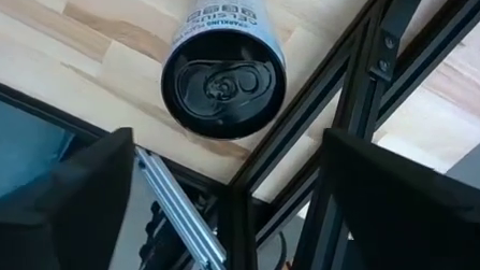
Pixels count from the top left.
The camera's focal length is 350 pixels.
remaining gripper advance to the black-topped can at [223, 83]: 0.049 m
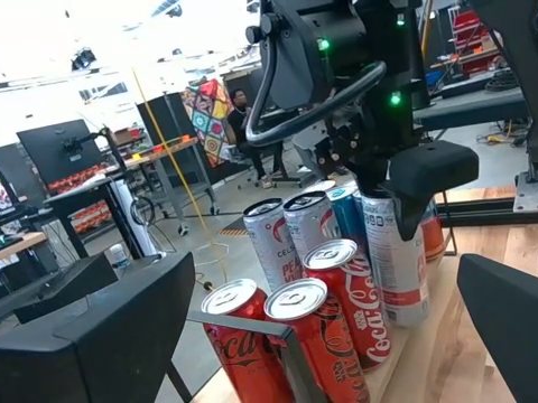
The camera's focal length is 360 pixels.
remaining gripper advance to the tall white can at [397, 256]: 0.242 m
